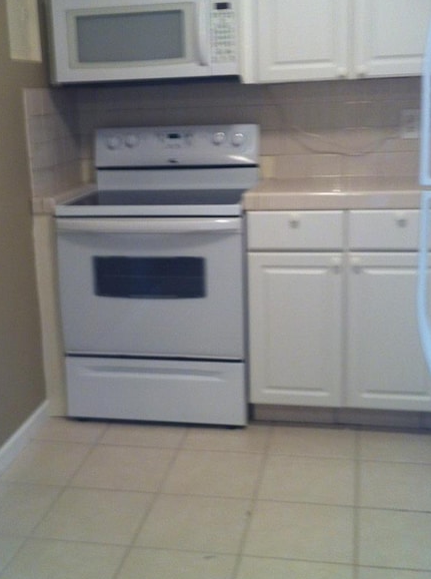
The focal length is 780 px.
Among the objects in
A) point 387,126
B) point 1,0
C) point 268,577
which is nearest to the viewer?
point 268,577

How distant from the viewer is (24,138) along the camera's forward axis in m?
3.04

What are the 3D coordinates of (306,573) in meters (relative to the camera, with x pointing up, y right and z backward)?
(-0.81, 0.26, -2.24)

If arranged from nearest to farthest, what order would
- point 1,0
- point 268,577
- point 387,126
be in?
1. point 268,577
2. point 1,0
3. point 387,126

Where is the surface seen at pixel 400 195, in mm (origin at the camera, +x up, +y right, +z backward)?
(343, 676, -2886)

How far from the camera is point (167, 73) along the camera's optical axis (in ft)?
10.2

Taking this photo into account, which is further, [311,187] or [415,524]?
[311,187]

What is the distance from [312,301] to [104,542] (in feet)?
3.94

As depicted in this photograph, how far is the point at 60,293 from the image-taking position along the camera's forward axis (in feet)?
10.4

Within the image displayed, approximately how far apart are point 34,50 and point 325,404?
1.85 m

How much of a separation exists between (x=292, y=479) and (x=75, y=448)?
87cm

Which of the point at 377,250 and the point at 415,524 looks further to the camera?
the point at 377,250

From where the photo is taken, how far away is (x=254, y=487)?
2.73 meters

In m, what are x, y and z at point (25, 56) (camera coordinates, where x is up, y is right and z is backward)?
(0.92, -0.75, -3.05)

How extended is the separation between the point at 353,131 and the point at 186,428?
146cm

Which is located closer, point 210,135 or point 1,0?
point 1,0

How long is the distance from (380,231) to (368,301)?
0.88 ft

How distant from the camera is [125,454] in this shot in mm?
2994

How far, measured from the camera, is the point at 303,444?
3052 millimetres

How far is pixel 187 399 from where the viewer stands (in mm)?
3169

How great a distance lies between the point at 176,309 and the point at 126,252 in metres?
0.30

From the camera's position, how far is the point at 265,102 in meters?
3.44

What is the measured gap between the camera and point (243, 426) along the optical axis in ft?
10.4
